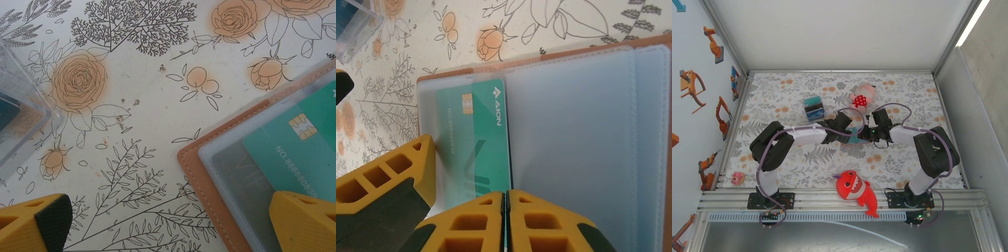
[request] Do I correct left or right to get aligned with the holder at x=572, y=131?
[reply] right
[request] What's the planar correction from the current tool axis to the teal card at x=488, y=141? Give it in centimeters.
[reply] 0.9 cm to the left and 1.7 cm up
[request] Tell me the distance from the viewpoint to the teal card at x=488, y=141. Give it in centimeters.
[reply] about 10.8 cm
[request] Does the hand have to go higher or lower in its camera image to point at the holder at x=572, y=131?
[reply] up
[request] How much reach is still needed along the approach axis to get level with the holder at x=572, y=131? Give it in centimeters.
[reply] about 0.9 cm
